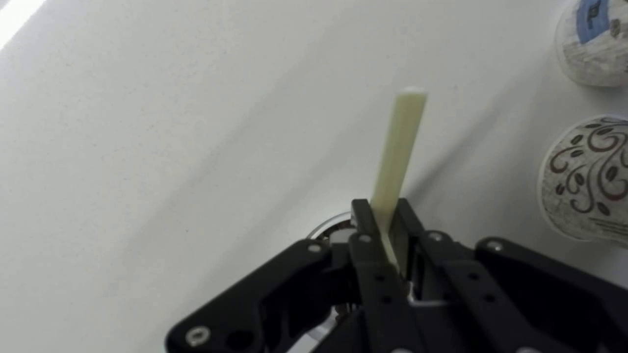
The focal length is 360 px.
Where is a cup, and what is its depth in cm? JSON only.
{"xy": [583, 174], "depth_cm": 21.9}
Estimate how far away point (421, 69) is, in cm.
21.9
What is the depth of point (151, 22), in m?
0.193
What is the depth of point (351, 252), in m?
0.119
